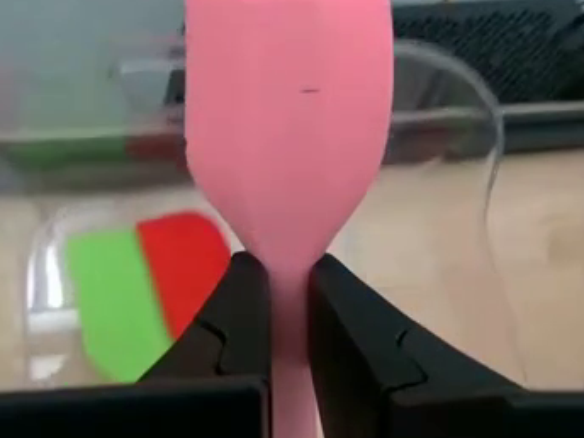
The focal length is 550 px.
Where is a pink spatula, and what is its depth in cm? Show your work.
Location: (289, 28)
Edge pixels: (199, 186), (367, 186)
Span in pixels = 367 - 199 = 168 px
True span: about 2.9 cm
Depth = focal length * true span / span in pixels = 550 * 2.9 / 168 = 9.5 cm
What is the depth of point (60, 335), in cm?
20.7
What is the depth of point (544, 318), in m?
0.26
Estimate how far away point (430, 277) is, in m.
0.25
